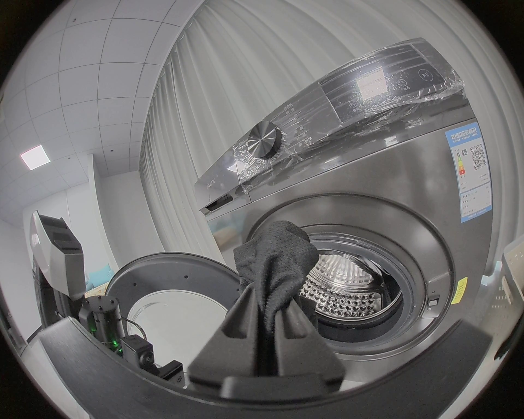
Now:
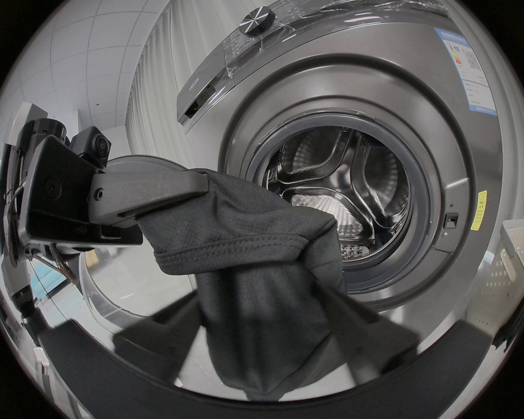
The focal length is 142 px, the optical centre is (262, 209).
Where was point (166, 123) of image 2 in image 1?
[180, 179]
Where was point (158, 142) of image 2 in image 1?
[173, 195]
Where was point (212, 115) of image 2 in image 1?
[232, 218]
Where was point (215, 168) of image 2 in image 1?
[239, 257]
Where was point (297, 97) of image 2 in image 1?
[304, 221]
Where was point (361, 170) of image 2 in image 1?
hidden
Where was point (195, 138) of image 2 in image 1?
[218, 229]
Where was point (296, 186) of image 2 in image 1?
hidden
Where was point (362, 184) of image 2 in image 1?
hidden
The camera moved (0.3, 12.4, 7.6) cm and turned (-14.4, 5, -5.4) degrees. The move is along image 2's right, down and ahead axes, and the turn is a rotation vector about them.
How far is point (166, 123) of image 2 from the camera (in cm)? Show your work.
In image 1: (180, 179)
Lens distortion: too large to triangulate
Depth ≈ 111.6 cm
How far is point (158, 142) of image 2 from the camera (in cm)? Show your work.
In image 1: (173, 195)
Lens distortion: too large to triangulate
Depth ≈ 138.7 cm
